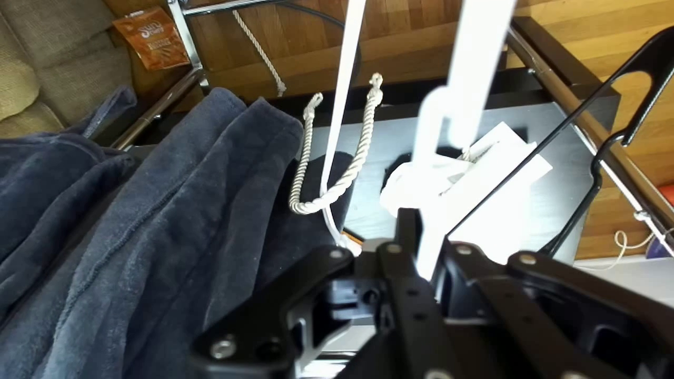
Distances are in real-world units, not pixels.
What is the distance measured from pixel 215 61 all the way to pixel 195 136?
0.668m

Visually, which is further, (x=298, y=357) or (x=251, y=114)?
(x=251, y=114)

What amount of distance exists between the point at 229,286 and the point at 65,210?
237 mm

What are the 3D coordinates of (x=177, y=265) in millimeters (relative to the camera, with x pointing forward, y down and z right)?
(321, 62, -135)

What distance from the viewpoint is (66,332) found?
0.284 meters

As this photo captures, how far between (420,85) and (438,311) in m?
0.803

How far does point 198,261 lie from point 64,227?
17.3 centimetres

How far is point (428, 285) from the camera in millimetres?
100

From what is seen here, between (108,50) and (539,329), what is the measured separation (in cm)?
114.4

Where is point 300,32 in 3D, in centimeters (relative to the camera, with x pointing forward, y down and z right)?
(97.6, -39.9, -9.7)

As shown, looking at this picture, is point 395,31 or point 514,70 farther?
point 395,31

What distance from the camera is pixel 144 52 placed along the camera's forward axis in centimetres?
102.9

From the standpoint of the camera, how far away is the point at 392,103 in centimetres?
78.5

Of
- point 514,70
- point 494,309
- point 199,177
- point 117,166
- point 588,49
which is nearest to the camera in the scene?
point 494,309

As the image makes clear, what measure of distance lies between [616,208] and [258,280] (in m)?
1.313

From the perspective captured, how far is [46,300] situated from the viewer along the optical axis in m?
0.326

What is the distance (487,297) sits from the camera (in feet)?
0.311

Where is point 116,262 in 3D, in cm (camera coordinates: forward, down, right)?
(32.4, 6.1, -18.7)

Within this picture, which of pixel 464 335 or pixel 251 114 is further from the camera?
pixel 251 114

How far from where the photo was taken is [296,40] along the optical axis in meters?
0.988

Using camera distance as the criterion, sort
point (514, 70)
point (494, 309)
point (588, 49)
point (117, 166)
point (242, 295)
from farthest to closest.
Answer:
point (588, 49)
point (514, 70)
point (117, 166)
point (242, 295)
point (494, 309)

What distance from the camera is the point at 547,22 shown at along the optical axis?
92.1 cm

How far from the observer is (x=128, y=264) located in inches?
11.22
